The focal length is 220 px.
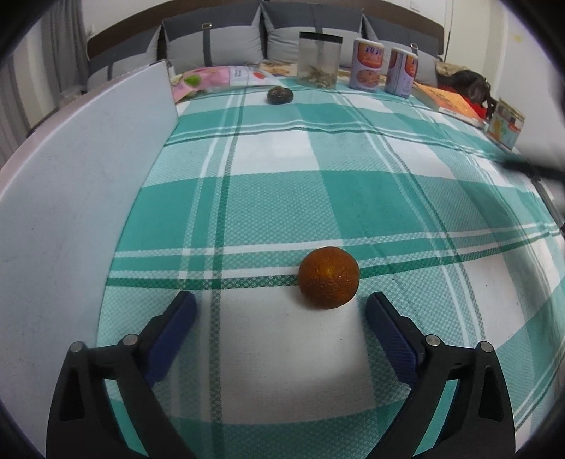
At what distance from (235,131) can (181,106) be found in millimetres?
183

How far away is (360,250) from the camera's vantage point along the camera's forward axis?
133 millimetres

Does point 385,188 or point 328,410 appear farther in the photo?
point 385,188

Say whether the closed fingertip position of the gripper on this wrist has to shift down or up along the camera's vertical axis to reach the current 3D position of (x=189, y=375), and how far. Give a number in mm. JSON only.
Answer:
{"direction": "down", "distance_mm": 39}

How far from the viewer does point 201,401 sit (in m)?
0.080

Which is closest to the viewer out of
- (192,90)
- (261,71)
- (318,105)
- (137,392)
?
(137,392)

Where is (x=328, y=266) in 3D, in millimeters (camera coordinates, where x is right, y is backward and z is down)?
(23, -102, 16)

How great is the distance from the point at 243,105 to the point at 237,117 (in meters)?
0.049

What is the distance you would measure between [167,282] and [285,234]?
8.2 centimetres

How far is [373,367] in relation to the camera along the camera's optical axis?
90mm

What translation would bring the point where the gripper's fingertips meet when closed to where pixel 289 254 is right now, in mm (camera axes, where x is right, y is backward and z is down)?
(6, -2, -22)

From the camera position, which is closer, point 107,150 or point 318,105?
point 107,150

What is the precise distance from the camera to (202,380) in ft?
0.287

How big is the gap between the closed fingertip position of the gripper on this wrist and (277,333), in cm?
3.1

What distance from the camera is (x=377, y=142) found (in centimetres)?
21.8

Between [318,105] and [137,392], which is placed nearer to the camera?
[137,392]

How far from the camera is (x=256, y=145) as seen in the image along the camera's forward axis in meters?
0.209

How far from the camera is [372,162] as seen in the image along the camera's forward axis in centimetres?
19.2

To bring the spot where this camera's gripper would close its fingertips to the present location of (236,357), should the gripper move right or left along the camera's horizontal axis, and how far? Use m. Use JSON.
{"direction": "left", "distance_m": 0.021}

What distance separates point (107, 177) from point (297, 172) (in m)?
0.156

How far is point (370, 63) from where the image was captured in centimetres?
30.5

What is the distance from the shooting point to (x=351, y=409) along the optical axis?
77mm

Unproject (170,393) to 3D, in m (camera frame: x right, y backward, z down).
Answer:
(-0.058, -0.081, 0.084)

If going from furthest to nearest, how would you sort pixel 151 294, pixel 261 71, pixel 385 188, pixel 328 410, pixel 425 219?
pixel 261 71
pixel 385 188
pixel 425 219
pixel 151 294
pixel 328 410

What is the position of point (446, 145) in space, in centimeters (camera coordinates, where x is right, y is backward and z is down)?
(25.4, -23.9, -13.4)

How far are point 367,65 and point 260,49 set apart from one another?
2.938 feet

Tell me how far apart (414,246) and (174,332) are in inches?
6.09
